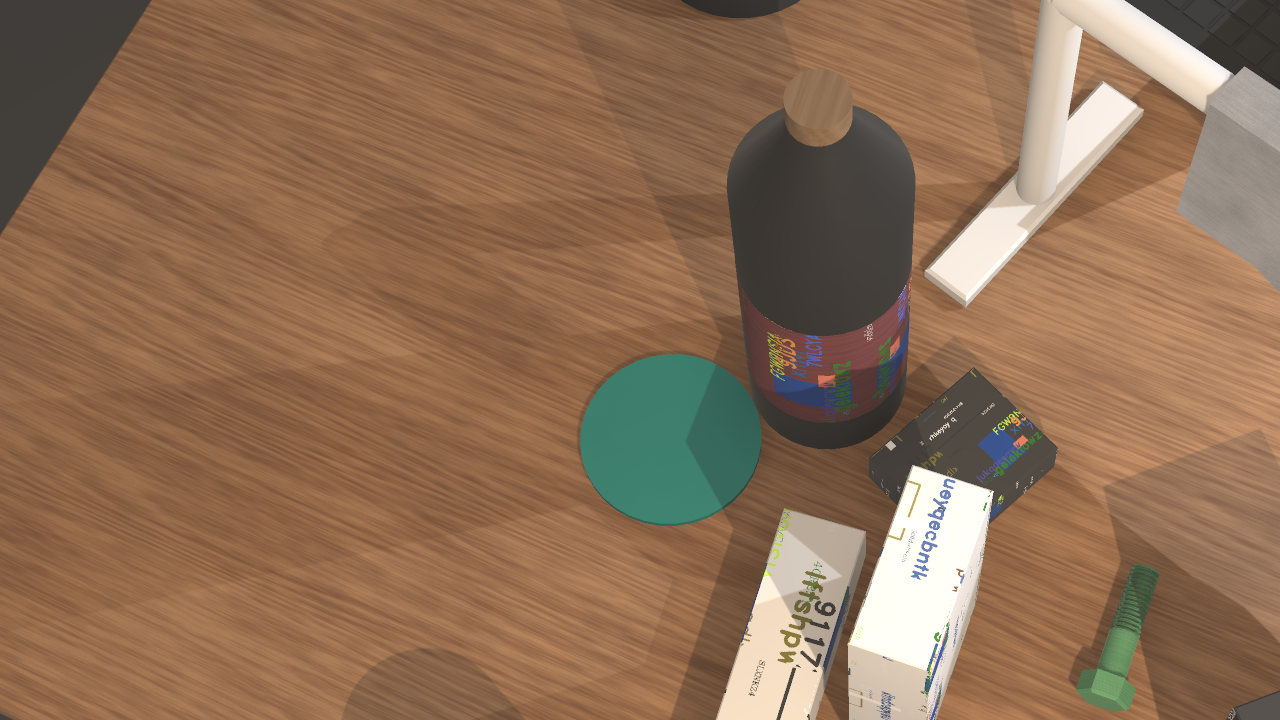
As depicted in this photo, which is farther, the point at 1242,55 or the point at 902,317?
the point at 1242,55

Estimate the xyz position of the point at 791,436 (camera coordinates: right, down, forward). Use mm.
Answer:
(84, 42, 1247)

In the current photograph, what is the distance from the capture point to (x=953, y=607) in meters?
1.029

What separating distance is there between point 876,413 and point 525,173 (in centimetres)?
26.5

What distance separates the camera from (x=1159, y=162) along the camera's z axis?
1.302 metres

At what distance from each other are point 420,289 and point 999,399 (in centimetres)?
34.0

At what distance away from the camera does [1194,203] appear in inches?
44.50

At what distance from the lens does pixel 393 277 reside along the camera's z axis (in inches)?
51.85

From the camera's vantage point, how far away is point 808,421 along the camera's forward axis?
1217 mm

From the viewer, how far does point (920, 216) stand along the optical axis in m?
1.302

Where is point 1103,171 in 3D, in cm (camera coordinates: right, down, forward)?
(26.7, -10.9, 130.3)

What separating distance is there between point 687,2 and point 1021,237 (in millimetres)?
253

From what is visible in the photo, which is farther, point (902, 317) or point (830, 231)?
point (902, 317)

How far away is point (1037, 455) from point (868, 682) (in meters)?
0.197

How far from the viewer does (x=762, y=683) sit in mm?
1160

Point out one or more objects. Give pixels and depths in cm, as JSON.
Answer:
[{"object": "bolt", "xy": [1120, 645], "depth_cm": 117.2}]

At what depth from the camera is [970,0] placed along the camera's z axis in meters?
1.356
